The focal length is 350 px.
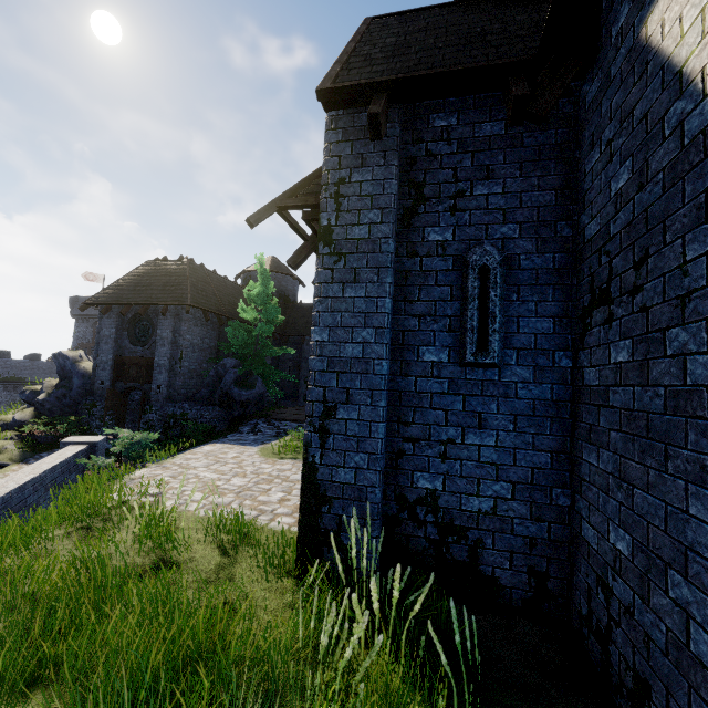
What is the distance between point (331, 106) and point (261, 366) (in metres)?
16.4

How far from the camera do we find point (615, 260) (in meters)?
3.07

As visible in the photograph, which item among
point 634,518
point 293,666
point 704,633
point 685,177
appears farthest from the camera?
point 293,666

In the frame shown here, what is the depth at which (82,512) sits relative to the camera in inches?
216

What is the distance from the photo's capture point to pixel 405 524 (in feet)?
13.8

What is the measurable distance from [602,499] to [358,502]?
2.41 m

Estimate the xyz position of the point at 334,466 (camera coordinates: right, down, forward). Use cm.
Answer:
(-23, 135, 424)

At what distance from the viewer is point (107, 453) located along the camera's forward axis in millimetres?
16516

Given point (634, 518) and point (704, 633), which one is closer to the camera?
point (704, 633)

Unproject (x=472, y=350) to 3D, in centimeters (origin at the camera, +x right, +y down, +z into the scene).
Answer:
(138, -4, 411)

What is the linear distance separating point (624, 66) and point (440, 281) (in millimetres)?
2406

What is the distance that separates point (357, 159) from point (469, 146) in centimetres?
140

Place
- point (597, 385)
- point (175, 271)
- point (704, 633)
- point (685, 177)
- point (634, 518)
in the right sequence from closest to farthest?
point (704, 633), point (685, 177), point (634, 518), point (597, 385), point (175, 271)

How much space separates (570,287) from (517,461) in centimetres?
206

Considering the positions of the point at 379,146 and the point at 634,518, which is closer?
the point at 634,518

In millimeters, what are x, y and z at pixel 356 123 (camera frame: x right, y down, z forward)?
(36, -2970, 4559)

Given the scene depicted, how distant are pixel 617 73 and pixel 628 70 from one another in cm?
24

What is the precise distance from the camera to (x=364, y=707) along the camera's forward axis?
7.50 feet

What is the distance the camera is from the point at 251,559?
461 cm

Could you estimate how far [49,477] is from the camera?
838 cm

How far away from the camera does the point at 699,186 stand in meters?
2.08

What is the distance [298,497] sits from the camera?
23.4 ft

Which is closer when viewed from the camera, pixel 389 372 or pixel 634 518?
pixel 634 518
